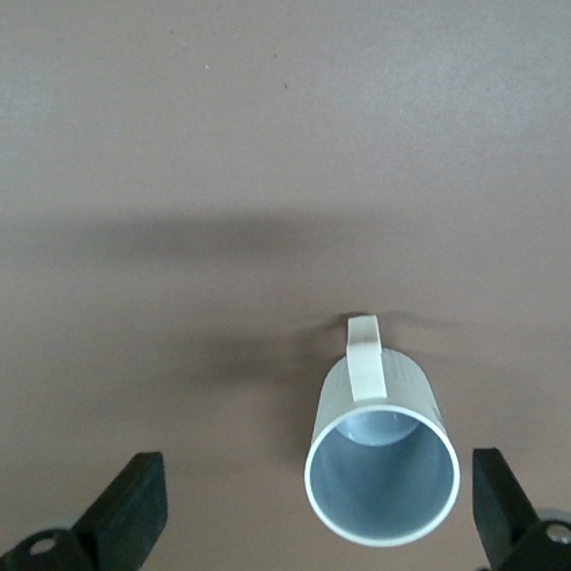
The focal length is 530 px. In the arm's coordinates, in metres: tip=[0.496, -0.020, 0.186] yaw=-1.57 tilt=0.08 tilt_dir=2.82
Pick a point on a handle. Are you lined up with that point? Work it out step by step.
Handle: pixel (366, 353)
Where the gripper would land: (343, 302)
Offset right in the image ≈ 0.014 m
Offset up in the image ≈ -0.013 m
Image right, in the arm's axes = (cos(yaw), sin(yaw)) = (cos(-1.57), sin(-1.57)) = (0.001, -1.000)
Image up, in the arm's axes = (-sin(yaw), cos(yaw)) = (1.000, 0.001)
Move = offset right · image right + offset up · image up = 0.014 · (0.001, -1.000) + (-0.013) · (1.000, 0.001) = (-0.013, -0.014) m
Goal = tip + move = (0.496, -0.020) + (-0.013, -0.014) = (0.483, -0.034) m
Distance to move = √((-0.013)² + (-0.014)²) = 0.019 m
Lined up (within 0.02 m)? 0.019 < 0.02, so yes
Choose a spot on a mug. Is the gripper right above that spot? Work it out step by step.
Mug: pixel (380, 462)
Where the gripper would land: (343, 302)
Offset right in the image ≈ 0.024 m
Offset up in the image ≈ -0.106 m
Image right, in the arm's axes = (cos(yaw), sin(yaw)) = (cos(-1.57), sin(-1.57)) = (0.001, -1.000)
Image up, in the arm's axes = (-sin(yaw), cos(yaw)) = (1.000, 0.001)
Move = offset right · image right + offset up · image up = 0.024 · (0.001, -1.000) + (-0.106) · (1.000, 0.001) = (-0.106, -0.024) m
Goal = tip + move = (0.496, -0.020) + (-0.106, -0.024) = (0.390, -0.044) m
Distance to move = √((-0.106)² + (-0.024)²) = 0.109 m
Lined up (within 0.02 m)? 0.109 ≥ 0.02, so no
